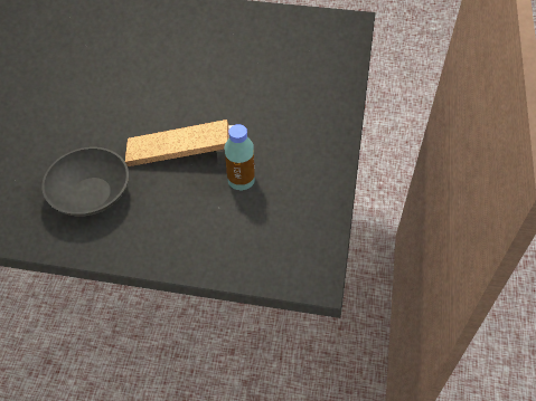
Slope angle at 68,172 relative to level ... 42 deg
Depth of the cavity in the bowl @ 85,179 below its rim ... 39 millimetres
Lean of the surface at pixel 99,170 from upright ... 54 deg
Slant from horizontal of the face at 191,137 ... 12 deg
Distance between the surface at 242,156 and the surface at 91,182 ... 291 millimetres
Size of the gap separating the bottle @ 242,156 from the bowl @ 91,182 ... 170 millimetres
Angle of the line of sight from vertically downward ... 37 deg
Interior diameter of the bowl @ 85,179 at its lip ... 141 millimetres
